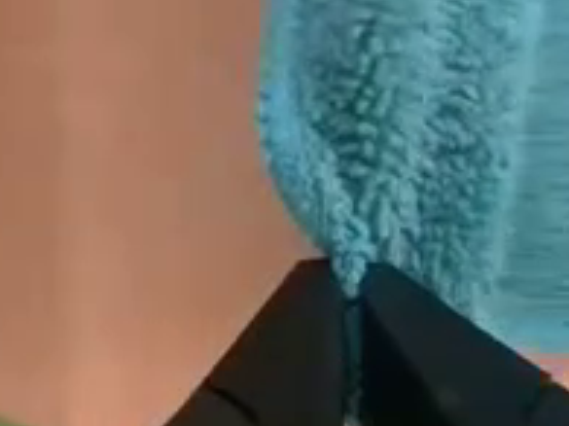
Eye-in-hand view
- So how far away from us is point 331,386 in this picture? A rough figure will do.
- The estimated depth of point 331,386 from the camera is 8 cm.
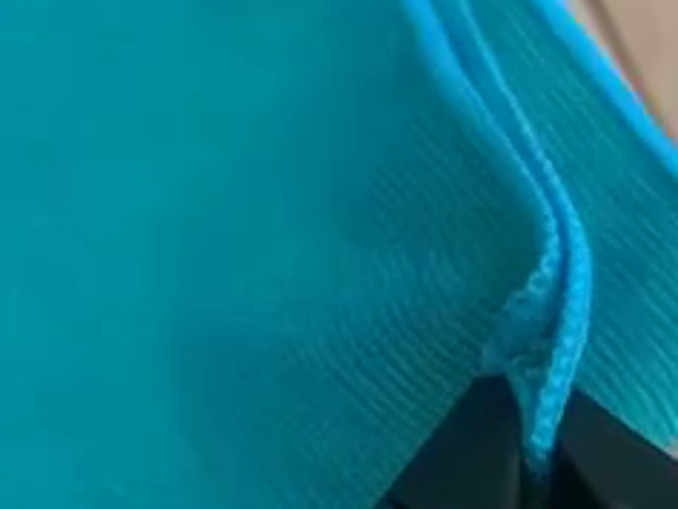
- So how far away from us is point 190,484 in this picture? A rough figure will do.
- The estimated depth of point 190,484 from the camera is 15 cm.
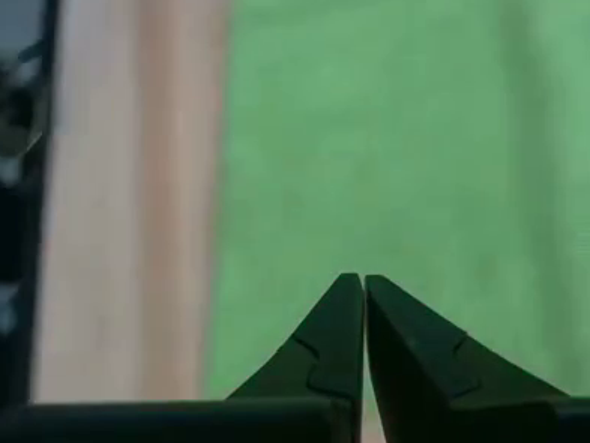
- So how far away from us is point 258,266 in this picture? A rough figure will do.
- The estimated depth of point 258,266 from the camera is 23 cm.
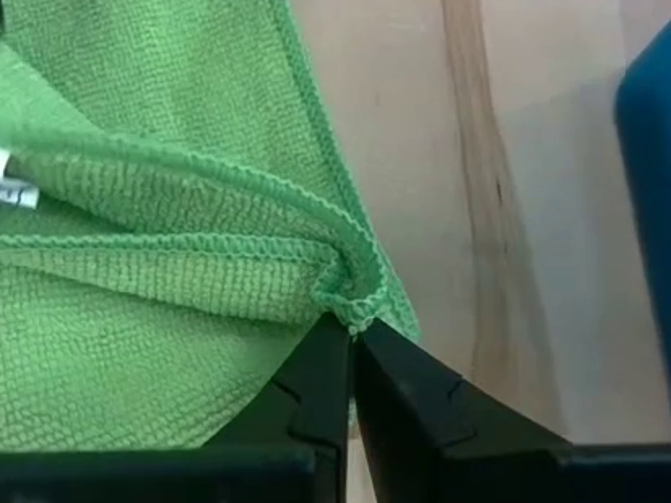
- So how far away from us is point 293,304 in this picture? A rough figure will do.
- The estimated depth of point 293,304 from the camera is 12 cm.
